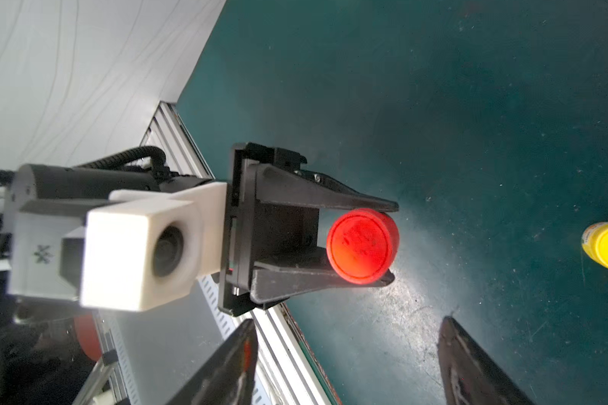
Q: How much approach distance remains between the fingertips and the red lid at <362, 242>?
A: Approx. 0.038m.
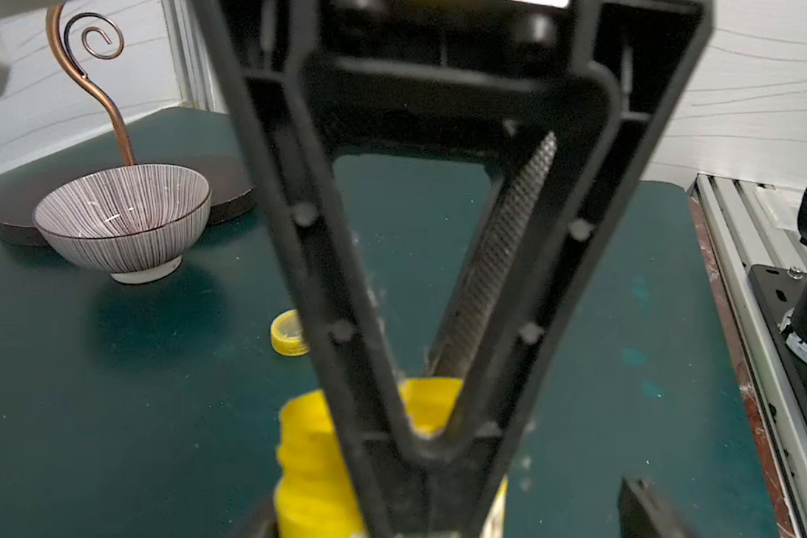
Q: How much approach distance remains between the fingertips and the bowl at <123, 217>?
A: Approx. 0.298m.
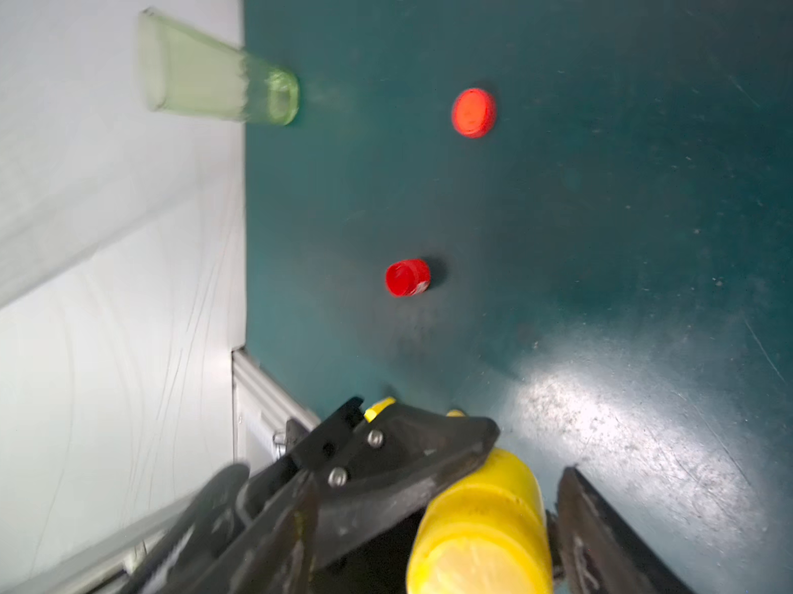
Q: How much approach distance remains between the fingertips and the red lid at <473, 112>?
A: Approx. 0.248m.
